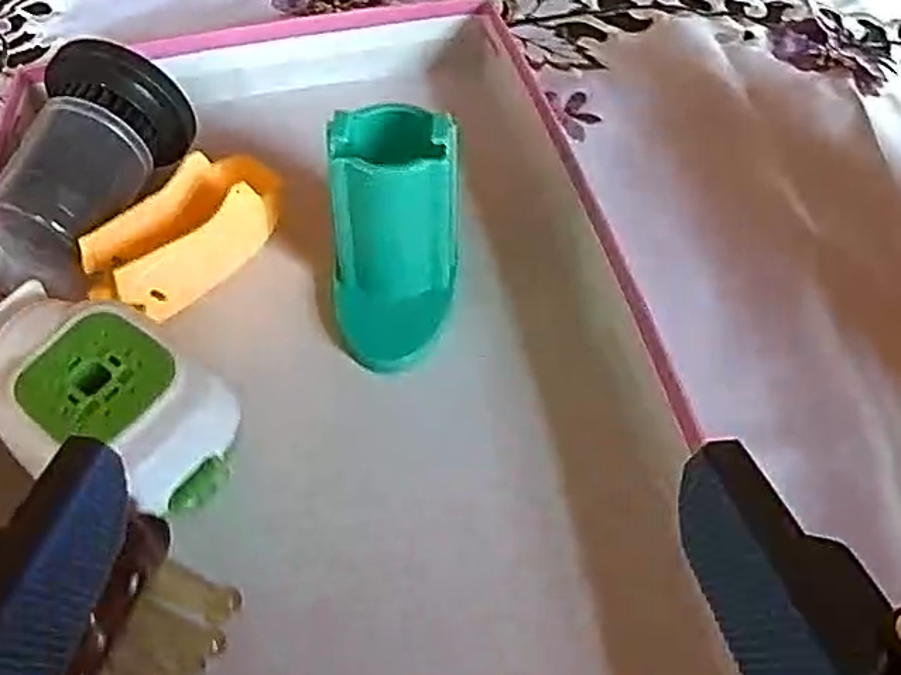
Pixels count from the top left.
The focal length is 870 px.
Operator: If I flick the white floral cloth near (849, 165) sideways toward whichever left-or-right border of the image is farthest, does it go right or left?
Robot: left
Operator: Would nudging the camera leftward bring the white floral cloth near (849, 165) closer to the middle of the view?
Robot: no
